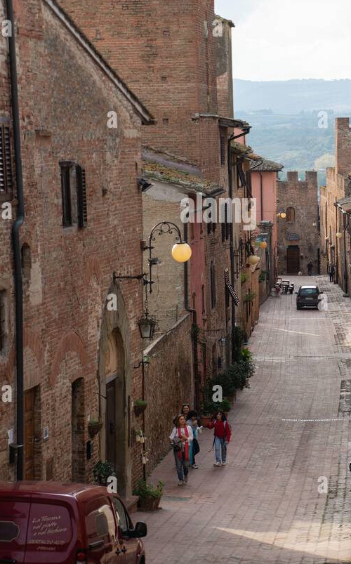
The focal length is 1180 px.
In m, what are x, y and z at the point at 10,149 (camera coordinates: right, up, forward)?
(-2.29, 1.84, 16.37)

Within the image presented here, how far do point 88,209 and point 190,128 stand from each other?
560 inches

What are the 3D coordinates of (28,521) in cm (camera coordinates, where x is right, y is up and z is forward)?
(-147, -239, 1195)

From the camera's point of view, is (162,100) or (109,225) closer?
(109,225)

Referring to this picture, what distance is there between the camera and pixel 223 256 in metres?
40.7

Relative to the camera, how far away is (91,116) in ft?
66.8

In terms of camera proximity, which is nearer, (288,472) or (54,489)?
(54,489)

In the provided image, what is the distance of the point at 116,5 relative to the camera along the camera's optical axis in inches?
1290

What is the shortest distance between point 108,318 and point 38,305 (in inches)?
169

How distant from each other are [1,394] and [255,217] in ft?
131

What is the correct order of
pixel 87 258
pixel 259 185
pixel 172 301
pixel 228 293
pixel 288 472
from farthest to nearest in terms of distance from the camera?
pixel 259 185 > pixel 228 293 > pixel 172 301 > pixel 288 472 > pixel 87 258

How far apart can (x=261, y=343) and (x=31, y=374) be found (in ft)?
111

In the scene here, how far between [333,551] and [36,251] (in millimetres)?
6522

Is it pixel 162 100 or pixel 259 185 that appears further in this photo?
pixel 259 185

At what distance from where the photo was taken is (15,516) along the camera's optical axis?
39.4 feet

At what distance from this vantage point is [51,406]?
18.1 m

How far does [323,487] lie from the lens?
2391 cm

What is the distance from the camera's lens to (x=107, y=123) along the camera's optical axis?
21.6 meters

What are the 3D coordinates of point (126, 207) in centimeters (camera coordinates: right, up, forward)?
(-97, 145, 2305)

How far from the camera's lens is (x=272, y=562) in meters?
17.5

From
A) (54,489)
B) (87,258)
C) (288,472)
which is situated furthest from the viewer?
(288,472)

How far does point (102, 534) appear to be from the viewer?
12738 mm

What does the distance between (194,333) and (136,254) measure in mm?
9163
